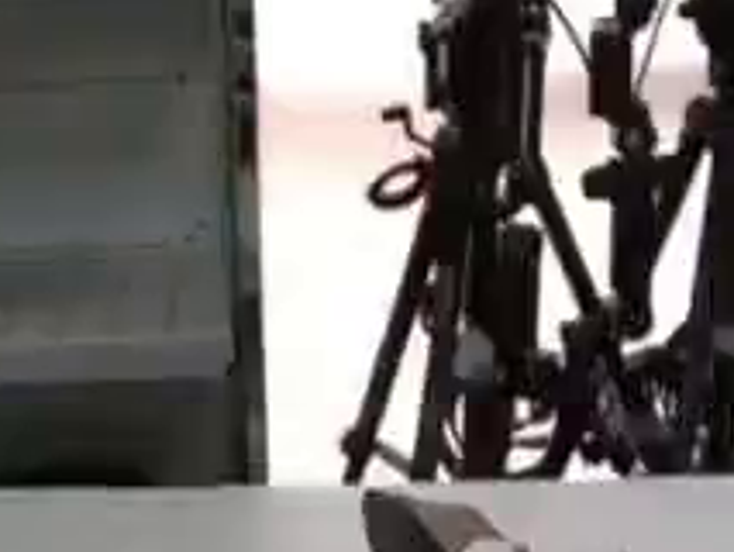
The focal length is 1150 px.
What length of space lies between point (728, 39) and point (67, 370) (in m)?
0.734

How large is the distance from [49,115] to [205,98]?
0.188 m

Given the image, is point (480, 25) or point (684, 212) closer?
point (480, 25)

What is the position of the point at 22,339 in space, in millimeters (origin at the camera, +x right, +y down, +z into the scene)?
(-325, 60, 1043)

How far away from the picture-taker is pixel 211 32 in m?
1.338

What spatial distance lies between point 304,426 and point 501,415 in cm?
43.0

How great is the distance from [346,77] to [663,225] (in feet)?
1.527

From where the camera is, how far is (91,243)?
4.490 ft

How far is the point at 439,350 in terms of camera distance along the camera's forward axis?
3.810ft

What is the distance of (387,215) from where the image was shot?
1.521m

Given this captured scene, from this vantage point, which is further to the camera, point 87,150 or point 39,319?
point 87,150

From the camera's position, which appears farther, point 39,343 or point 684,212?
point 684,212

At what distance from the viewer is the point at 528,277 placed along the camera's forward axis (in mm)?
1087

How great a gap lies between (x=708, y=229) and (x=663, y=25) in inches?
8.50

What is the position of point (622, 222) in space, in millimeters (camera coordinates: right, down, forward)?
(241, -52, 1200)

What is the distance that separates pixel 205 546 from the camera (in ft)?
1.665

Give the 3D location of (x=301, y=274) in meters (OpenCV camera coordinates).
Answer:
(-0.090, -0.002, 1.506)

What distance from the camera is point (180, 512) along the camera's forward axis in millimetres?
543

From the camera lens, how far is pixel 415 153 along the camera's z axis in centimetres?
150.7

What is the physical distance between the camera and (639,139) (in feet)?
3.874

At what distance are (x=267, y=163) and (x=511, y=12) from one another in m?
0.511
